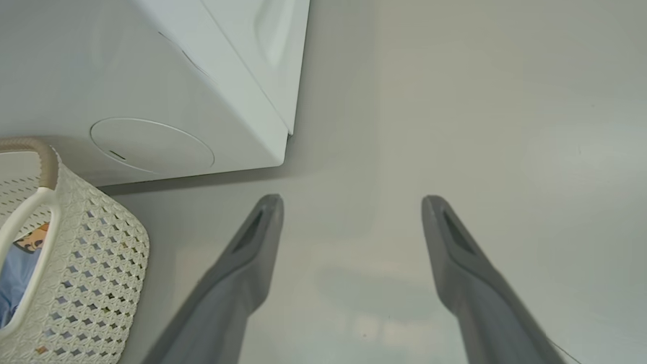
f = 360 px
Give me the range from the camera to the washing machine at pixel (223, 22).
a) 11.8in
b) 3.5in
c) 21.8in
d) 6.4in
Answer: a
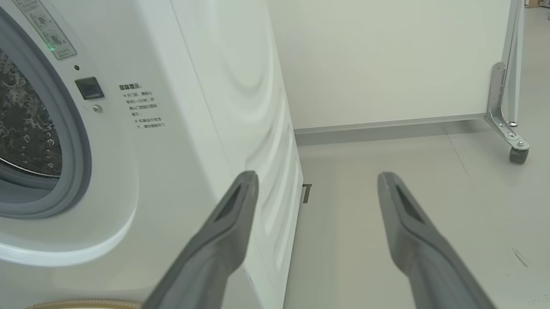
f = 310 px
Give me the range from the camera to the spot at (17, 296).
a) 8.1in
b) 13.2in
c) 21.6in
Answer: c
